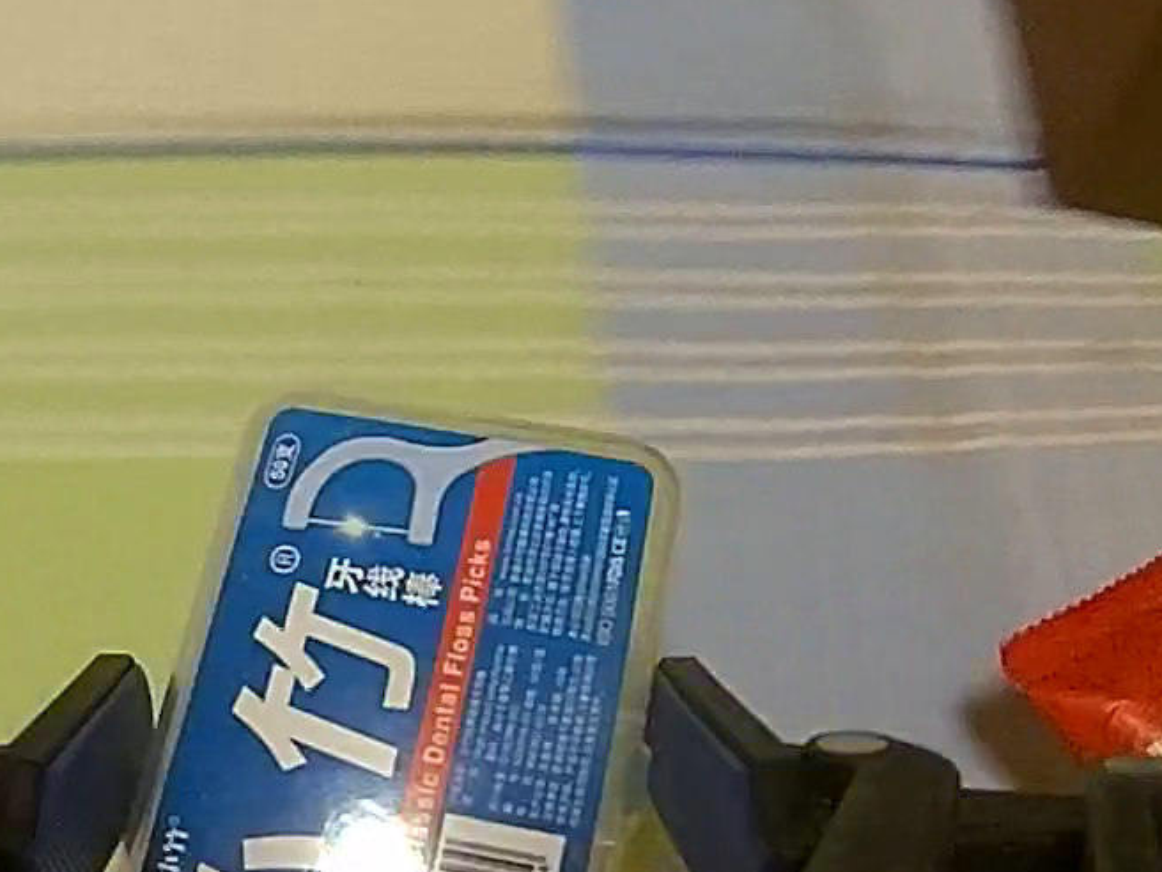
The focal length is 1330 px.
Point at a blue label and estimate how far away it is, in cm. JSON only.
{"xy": [388, 763], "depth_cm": 13.8}
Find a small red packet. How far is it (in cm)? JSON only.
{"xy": [1136, 667], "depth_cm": 18.8}
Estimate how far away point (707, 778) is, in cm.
12.1
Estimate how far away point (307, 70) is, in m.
0.299
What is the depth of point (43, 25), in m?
0.303
